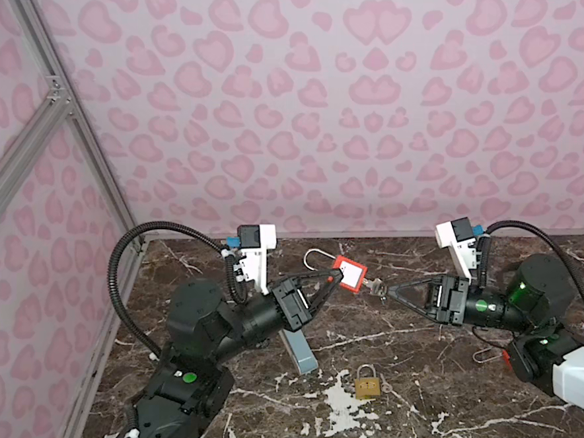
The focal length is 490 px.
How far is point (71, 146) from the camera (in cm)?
100.6
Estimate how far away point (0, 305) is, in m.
0.804
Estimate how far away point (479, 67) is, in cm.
95.1
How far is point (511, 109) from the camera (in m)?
1.018
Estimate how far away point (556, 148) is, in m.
1.086
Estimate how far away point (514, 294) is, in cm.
63.2
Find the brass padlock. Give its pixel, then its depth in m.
(365, 388), 0.952 m
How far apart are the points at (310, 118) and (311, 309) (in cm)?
53.7
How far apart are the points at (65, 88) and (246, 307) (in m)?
0.645
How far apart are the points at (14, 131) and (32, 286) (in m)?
0.269
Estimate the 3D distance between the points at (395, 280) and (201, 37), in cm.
62.9
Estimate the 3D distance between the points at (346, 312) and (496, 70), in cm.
57.3
